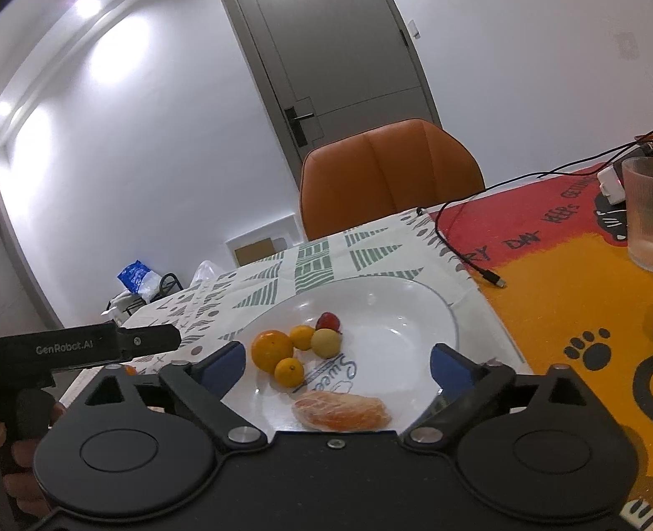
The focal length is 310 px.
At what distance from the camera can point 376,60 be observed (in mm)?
1390

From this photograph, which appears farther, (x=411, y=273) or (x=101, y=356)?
(x=411, y=273)

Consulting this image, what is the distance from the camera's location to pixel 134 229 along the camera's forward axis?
178.0 cm

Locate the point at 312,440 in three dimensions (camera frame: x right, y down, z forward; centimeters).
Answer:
(-0.3, 3.5, 5.6)

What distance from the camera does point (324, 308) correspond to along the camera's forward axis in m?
0.30

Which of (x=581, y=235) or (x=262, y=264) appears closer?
(x=581, y=235)

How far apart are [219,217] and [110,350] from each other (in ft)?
5.68

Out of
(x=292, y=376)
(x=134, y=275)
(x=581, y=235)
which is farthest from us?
(x=134, y=275)

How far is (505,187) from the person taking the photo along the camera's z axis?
48.7cm

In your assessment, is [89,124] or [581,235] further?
[89,124]

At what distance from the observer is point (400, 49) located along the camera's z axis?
4.444ft

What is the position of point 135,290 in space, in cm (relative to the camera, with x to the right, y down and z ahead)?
(-123.0, 15.3, 171.9)

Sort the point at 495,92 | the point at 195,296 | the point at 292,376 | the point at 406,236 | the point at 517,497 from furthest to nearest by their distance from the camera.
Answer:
the point at 495,92, the point at 195,296, the point at 406,236, the point at 292,376, the point at 517,497

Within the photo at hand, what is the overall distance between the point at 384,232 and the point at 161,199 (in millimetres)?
1701

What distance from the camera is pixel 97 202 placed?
1691mm

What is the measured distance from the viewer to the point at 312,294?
0.31m

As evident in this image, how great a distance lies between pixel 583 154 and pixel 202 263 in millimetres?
1866

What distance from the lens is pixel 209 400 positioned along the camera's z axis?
69 mm

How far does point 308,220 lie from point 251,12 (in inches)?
58.01

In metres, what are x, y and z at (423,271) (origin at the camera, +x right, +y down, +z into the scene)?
(0.107, 0.006, 0.331)

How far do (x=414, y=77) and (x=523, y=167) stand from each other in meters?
0.88

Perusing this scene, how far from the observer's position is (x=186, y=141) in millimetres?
1573

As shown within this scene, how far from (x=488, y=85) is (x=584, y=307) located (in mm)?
1039
